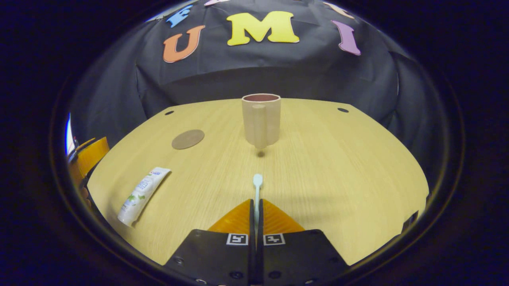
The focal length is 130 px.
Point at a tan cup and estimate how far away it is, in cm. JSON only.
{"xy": [261, 119], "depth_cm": 19.0}
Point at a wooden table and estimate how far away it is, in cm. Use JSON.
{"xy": [326, 159], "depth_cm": 21.0}
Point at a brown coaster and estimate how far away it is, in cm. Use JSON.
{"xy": [188, 139], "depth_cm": 28.4}
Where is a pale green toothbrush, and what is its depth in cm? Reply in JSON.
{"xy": [257, 186], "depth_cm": 16.1}
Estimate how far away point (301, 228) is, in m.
0.078
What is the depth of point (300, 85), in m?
0.514
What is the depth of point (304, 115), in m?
0.379
